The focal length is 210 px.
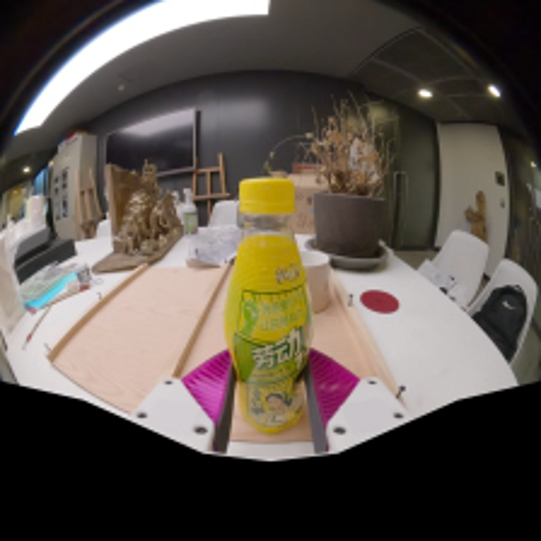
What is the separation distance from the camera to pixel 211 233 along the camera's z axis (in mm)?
948

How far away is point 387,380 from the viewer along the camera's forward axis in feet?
0.667

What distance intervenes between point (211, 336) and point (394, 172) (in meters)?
3.451

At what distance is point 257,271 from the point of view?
0.105 meters

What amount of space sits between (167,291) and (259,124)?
253.2 cm

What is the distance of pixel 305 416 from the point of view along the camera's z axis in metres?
0.189

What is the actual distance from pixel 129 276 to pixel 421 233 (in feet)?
13.360

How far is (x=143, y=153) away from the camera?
209.4 centimetres

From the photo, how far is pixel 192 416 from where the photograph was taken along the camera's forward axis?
0.233 ft

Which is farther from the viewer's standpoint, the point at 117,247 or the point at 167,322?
the point at 117,247

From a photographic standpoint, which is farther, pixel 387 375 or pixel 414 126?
pixel 414 126

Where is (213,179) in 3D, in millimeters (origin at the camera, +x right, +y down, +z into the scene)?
(-715, -1124, 2412)

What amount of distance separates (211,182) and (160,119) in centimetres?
123.1

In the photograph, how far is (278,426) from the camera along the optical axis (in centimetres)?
15.2

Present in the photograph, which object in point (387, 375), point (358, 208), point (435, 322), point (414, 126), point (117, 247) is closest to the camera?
point (387, 375)

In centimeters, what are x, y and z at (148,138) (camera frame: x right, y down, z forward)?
(-162.2, -173.5, 202.1)

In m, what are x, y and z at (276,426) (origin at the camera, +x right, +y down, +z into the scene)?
(0.005, 0.141, 0.151)

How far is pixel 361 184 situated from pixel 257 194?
0.546 meters

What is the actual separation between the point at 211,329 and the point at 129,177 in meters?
0.815

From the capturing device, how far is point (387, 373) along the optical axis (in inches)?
8.36

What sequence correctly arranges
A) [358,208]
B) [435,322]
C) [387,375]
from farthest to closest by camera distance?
[358,208] → [435,322] → [387,375]

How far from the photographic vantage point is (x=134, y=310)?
1.225ft

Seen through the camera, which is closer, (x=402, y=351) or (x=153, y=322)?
(x=402, y=351)
